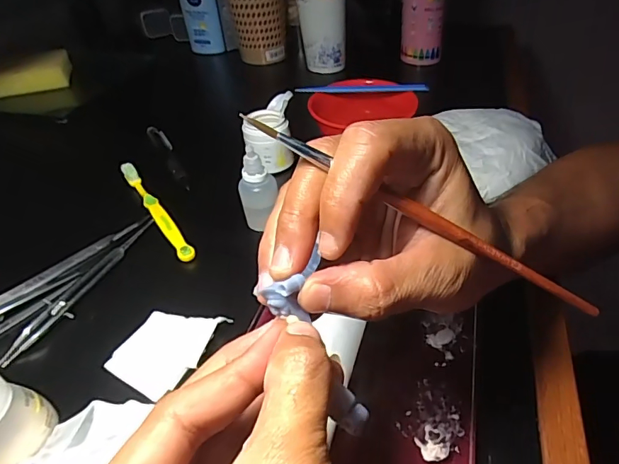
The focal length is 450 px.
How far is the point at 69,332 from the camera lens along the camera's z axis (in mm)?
340

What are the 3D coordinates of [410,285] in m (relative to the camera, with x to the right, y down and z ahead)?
(0.040, 0.020, 0.171)

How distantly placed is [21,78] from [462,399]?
0.663 meters

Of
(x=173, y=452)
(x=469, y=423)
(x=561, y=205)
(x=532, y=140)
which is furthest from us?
(x=532, y=140)

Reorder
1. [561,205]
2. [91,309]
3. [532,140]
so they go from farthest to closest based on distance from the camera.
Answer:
[532,140]
[91,309]
[561,205]

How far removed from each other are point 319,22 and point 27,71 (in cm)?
38.0

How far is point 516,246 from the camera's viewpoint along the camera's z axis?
22.5cm

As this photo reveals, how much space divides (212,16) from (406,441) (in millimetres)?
671

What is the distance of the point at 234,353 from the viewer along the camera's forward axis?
0.180m

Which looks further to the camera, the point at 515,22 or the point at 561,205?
the point at 515,22

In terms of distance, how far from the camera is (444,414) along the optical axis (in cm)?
24.4

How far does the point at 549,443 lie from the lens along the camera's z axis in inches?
9.08

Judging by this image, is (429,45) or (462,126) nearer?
(462,126)

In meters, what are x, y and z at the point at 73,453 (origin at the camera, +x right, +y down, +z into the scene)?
(-0.117, 0.111, 0.256)

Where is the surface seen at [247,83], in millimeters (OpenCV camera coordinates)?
(-100, -254, 778)

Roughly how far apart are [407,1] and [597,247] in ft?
1.493

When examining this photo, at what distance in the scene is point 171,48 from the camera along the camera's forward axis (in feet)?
2.596

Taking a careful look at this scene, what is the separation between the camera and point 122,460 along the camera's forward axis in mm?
146

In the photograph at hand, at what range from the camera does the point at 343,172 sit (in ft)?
0.535

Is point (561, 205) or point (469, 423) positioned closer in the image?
point (469, 423)

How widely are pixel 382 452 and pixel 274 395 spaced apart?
12.6 cm

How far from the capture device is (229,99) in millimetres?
789

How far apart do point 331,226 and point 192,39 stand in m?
0.669
